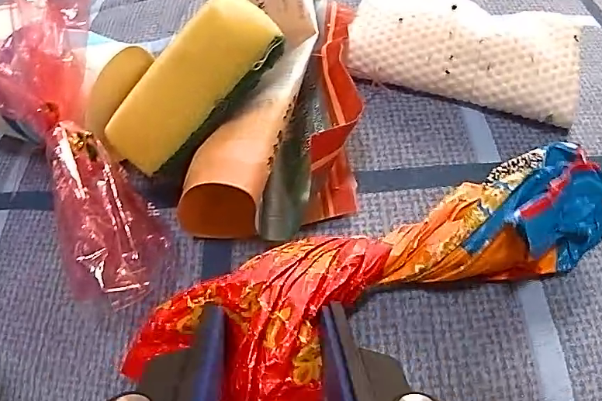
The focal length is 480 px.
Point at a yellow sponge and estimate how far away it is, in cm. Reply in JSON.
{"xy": [188, 77], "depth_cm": 15.5}
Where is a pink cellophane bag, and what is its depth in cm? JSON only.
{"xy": [80, 171], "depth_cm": 14.6}
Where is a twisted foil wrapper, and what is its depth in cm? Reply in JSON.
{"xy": [367, 279], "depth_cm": 12.9}
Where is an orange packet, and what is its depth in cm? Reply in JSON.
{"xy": [250, 124], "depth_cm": 15.1}
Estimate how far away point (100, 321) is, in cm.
15.6
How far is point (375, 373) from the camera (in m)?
0.089
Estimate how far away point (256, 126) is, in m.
0.150
